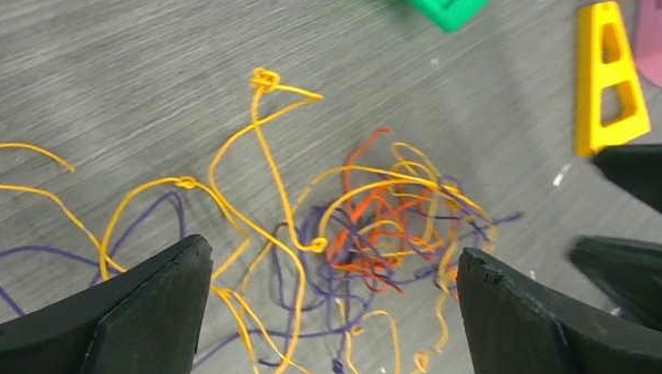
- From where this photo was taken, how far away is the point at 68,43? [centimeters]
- 22.0 cm
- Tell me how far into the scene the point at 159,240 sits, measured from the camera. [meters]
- 0.243 m
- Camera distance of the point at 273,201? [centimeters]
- 27.3 cm
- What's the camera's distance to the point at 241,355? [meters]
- 0.266 m
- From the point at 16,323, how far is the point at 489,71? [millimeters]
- 344 mm
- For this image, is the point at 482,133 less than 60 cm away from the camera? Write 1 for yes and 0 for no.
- 1
